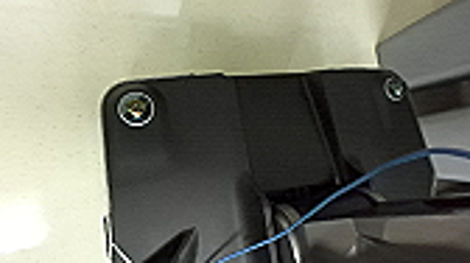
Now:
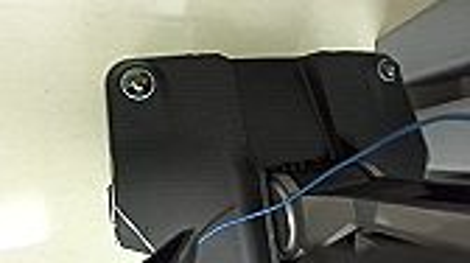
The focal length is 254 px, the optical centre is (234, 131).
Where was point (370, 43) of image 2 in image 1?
[370, 48]
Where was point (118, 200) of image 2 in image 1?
[116, 236]
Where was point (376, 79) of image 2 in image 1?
[383, 99]
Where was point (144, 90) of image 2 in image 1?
[143, 115]
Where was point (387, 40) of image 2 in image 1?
[388, 46]
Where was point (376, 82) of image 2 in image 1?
[383, 102]
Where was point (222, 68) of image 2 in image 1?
[225, 90]
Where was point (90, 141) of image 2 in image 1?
[85, 158]
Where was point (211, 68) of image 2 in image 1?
[212, 90]
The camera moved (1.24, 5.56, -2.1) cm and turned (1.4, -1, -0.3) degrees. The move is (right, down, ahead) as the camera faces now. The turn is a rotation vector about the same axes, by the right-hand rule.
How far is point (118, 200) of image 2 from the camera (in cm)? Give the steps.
In image 1: (116, 236)
Lens distortion: small
Without the rotation = (116, 236) rotated by (-1.4, 1, 0.3) degrees = (120, 242)
Disparity in y = 242 - 200 = 42 px
Pixels from centre = 242 - 131 = 111 px
Depth = (focal length * move down - pixels from centre * move ahead) / disparity = (254 * 5.56 - 111 * (-2.1)) / 42 = (1412.24 - (-233.1)) / 42 = 1645.34 / 42 = 39.2 cm
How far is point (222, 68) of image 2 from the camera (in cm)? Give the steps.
In image 1: (225, 90)
Lens distortion: small
Without the rotation = (225, 90) rotated by (-1.4, 1, 0.3) degrees = (230, 96)
Disparity in y = 96 - 68 = 28 px
Pixels from centre = 96 - 131 = -35 px
Depth = (focal length * move down - pixels from centre * move ahead) / disparity = (254 * 5.56 - (-35) * (-2.1)) / 28 = (1412.24 - 73.5) / 28 = 1338.74 / 28 = 47.8 cm
